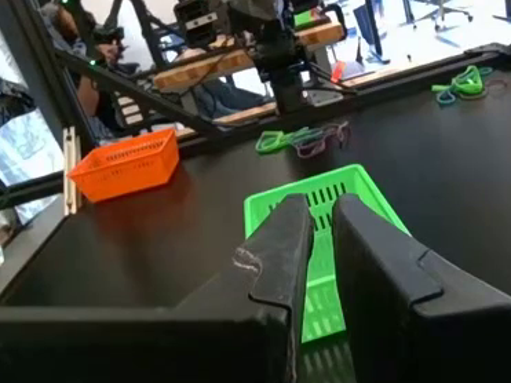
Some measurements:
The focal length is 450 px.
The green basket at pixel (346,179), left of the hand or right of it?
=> right
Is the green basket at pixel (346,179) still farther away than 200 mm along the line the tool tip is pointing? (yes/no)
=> Yes
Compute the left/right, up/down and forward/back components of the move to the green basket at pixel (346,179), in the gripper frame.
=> 45 mm to the right; 124 mm down; 290 mm forward
